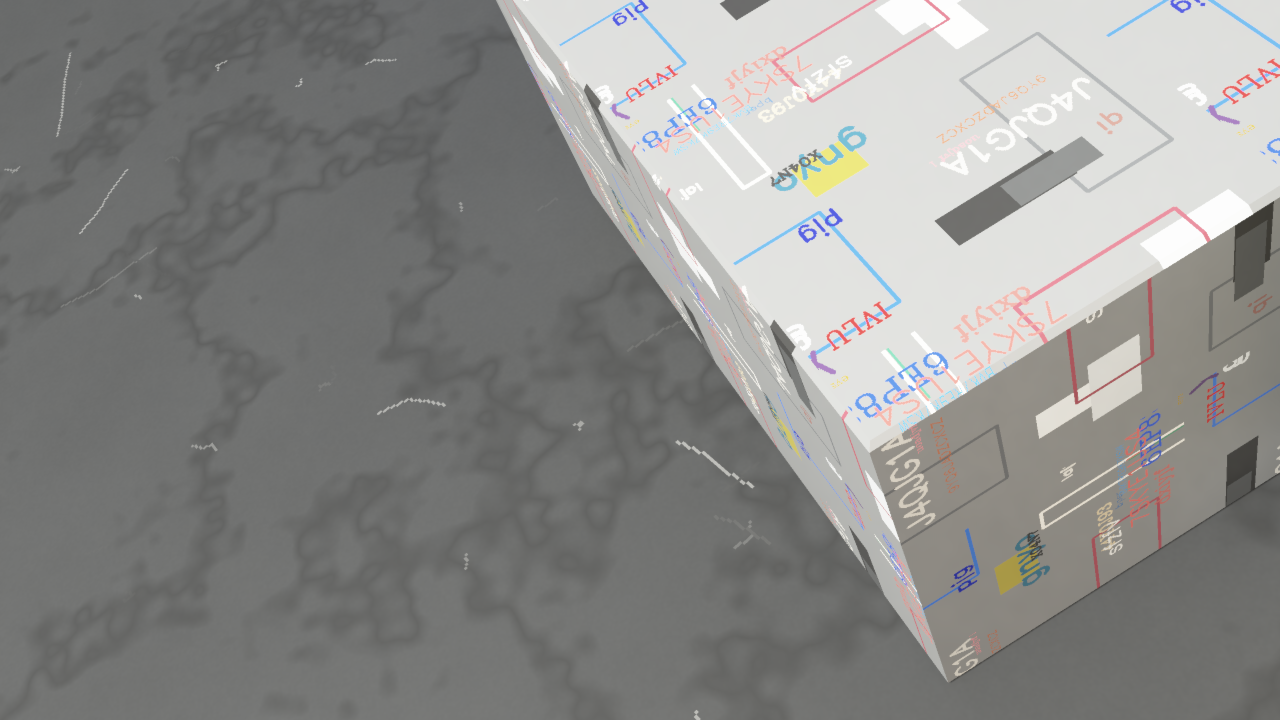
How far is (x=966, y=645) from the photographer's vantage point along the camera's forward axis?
198 mm

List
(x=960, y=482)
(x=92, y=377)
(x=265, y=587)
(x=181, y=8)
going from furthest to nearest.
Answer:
1. (x=181, y=8)
2. (x=92, y=377)
3. (x=265, y=587)
4. (x=960, y=482)

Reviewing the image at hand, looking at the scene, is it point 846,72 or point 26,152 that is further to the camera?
point 26,152

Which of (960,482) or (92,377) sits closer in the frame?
(960,482)

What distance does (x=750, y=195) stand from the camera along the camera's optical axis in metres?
0.181

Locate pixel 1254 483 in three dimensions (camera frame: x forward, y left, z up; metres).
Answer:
(0.205, -0.090, -0.018)

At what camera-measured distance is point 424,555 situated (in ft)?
0.811

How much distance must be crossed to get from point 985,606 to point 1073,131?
6.6cm

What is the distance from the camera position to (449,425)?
0.862 ft

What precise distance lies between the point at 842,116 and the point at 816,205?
15mm

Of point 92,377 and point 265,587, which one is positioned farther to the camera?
point 92,377

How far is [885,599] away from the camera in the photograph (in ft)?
0.706

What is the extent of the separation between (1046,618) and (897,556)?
0.039 meters

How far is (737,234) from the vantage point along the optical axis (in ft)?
0.583

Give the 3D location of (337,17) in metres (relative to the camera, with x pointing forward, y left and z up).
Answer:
(0.353, 0.077, 0.087)

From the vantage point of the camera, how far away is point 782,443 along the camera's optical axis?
22.6cm

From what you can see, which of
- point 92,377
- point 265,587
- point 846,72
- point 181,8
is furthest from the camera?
point 181,8

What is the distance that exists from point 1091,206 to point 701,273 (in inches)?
2.25

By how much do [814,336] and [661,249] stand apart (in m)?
0.068

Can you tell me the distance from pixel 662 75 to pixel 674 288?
52mm

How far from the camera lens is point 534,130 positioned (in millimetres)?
304

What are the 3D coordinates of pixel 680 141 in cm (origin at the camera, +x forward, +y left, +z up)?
(19.1, -0.6, 3.0)

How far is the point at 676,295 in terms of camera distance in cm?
24.7
